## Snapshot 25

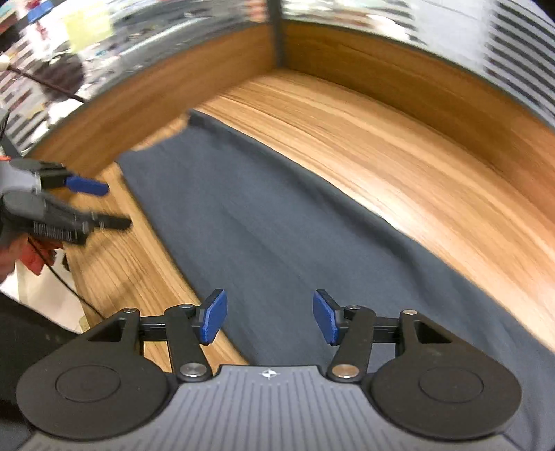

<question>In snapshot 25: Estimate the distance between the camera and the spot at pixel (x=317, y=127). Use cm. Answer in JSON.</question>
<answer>{"answer_cm": 34.2}</answer>
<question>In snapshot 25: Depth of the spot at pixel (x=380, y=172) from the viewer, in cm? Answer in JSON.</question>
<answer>{"answer_cm": 28.6}</answer>
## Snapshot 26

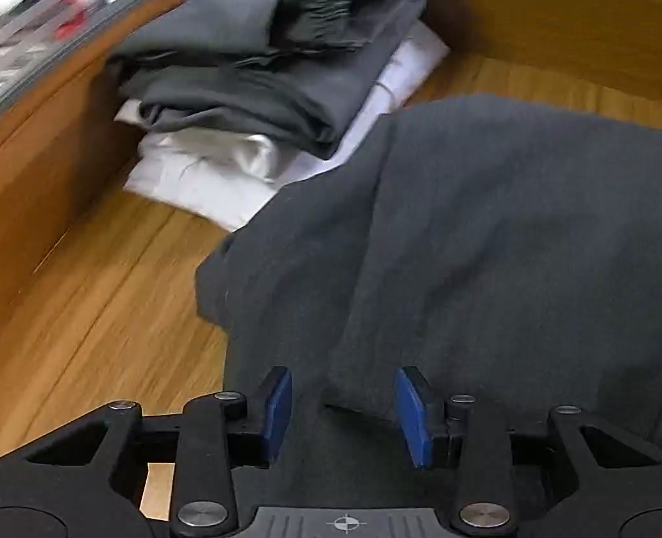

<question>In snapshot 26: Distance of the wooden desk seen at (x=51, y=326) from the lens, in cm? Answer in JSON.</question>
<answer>{"answer_cm": 29.3}</answer>
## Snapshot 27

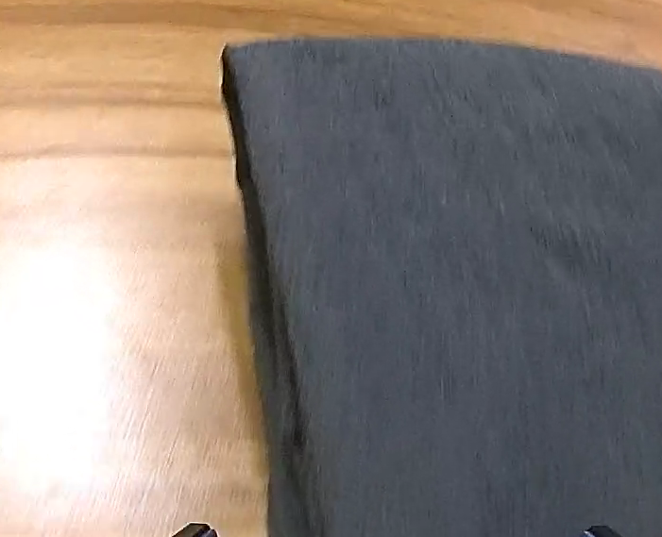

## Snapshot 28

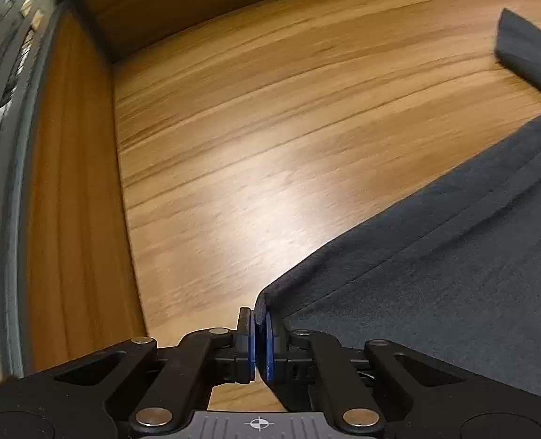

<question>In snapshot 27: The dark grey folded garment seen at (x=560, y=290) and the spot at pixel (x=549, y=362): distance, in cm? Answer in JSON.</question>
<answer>{"answer_cm": 1.7}</answer>
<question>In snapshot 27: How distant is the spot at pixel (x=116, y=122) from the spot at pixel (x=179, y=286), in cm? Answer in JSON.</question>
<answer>{"answer_cm": 7.0}</answer>
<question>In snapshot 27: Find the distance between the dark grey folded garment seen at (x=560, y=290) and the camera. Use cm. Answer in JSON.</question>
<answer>{"answer_cm": 14.7}</answer>
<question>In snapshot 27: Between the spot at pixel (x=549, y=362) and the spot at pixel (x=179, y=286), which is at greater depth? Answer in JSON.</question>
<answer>{"answer": "spot at pixel (x=179, y=286)"}</answer>
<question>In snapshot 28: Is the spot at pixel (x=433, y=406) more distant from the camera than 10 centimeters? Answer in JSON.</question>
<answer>{"answer": false}</answer>
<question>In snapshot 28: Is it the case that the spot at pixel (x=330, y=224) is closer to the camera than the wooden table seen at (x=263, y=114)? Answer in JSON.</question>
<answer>{"answer": true}</answer>
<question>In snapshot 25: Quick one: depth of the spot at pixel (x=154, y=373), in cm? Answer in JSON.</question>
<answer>{"answer_cm": 5.2}</answer>
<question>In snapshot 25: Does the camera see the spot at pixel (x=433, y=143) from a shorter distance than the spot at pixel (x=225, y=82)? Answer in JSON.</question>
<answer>{"answer": true}</answer>
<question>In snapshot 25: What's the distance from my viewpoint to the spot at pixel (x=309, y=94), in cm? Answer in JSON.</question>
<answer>{"answer_cm": 39.9}</answer>
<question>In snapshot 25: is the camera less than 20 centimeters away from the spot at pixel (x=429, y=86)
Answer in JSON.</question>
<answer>{"answer": false}</answer>
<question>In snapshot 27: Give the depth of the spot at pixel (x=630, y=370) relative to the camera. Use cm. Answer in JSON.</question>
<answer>{"answer_cm": 14.5}</answer>
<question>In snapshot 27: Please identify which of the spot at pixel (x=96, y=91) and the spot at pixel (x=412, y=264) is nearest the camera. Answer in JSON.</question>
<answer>{"answer": "spot at pixel (x=412, y=264)"}</answer>
